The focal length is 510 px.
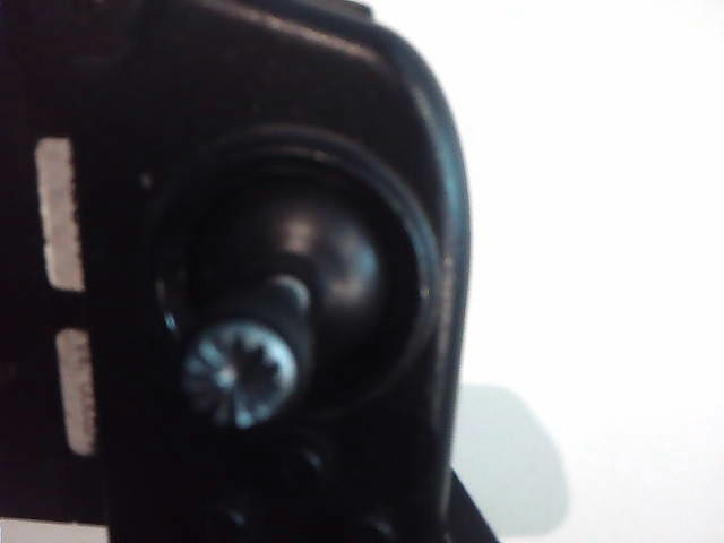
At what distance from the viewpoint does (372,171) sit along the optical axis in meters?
0.066

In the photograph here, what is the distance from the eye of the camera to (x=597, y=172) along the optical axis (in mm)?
95

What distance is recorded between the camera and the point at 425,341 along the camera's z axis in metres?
0.072

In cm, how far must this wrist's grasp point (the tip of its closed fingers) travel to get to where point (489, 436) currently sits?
4.0

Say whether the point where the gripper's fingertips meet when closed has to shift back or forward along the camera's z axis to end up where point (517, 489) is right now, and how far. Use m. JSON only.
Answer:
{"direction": "forward", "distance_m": 0.022}

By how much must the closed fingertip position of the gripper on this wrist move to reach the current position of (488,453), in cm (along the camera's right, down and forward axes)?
(3.6, 0.4, 2.0)

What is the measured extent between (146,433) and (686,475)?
0.113 metres

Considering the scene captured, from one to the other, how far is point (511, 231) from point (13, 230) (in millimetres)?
82

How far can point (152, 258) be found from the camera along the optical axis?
2.57 inches

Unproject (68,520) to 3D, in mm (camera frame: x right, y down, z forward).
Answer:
(-53, 44, 90)

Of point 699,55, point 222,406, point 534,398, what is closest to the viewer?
point 222,406

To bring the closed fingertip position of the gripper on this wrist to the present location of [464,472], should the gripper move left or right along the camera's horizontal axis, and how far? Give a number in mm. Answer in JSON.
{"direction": "right", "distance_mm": 31}

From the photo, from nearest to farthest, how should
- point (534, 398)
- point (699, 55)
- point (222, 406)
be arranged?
point (222, 406) → point (699, 55) → point (534, 398)

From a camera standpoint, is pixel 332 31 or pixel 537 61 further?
pixel 537 61

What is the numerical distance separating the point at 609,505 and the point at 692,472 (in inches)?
0.77

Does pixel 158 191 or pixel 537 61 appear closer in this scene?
pixel 158 191

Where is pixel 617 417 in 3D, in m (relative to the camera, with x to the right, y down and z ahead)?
(0.053, 0.032, 0.111)

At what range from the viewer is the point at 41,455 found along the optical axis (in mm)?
86

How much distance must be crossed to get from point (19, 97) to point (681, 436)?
0.134 m

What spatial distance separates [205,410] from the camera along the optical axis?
6.3 cm

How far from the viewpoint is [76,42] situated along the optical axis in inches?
2.36

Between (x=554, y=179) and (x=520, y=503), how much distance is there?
75 mm

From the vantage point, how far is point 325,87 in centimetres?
6.4

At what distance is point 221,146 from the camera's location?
0.206ft

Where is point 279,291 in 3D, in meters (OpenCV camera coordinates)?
(-0.011, 0.003, 0.064)

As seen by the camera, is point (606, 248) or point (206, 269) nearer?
point (206, 269)
